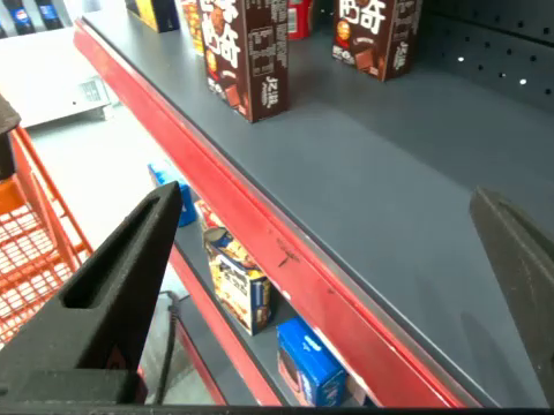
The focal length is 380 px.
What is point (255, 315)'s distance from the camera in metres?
0.56

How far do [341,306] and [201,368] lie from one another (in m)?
0.74

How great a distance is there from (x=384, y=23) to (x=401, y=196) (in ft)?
0.70

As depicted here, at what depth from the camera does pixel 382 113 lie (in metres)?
0.39

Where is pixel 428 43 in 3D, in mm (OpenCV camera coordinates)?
(187, -202, 452)

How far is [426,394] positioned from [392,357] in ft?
0.09

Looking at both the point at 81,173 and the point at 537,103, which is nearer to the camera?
the point at 537,103

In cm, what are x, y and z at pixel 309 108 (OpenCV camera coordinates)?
(3.6, -10.6, 40.3)

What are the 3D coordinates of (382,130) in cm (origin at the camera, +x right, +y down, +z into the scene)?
(10.4, -7.6, 36.6)

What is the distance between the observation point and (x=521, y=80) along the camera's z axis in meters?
0.38

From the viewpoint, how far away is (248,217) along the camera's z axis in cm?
32.0

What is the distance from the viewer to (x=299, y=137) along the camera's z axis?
366 millimetres

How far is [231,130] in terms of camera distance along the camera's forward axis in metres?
0.38

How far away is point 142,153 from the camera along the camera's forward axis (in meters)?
1.67

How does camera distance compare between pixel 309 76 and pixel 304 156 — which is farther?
pixel 309 76

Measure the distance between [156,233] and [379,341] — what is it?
0.17m

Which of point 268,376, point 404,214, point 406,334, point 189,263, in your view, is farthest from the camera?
point 189,263

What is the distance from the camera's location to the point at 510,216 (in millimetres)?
102

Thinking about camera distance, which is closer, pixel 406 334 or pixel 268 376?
pixel 406 334

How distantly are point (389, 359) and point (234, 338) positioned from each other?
1.345 ft

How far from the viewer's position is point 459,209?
28.6 cm

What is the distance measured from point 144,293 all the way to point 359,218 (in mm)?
215

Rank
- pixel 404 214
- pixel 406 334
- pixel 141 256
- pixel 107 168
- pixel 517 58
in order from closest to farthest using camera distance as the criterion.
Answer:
pixel 141 256 → pixel 406 334 → pixel 404 214 → pixel 517 58 → pixel 107 168
